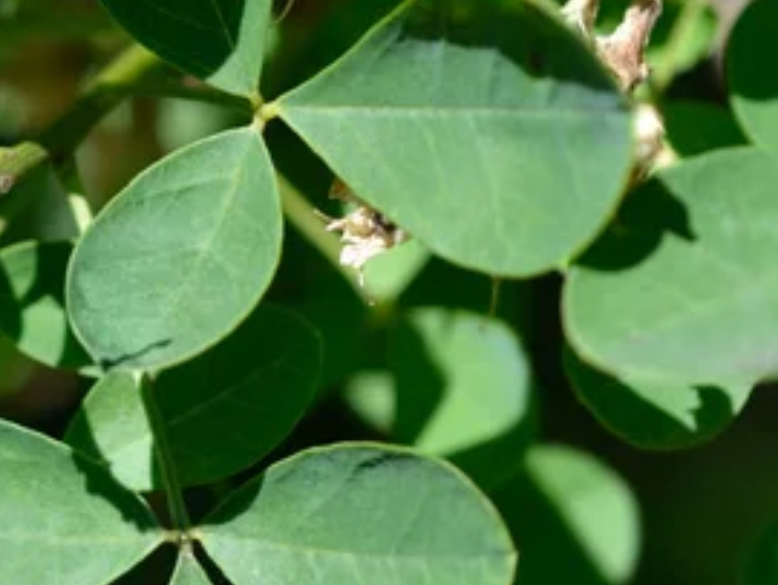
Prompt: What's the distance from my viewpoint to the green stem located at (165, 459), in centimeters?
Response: 18.3 cm

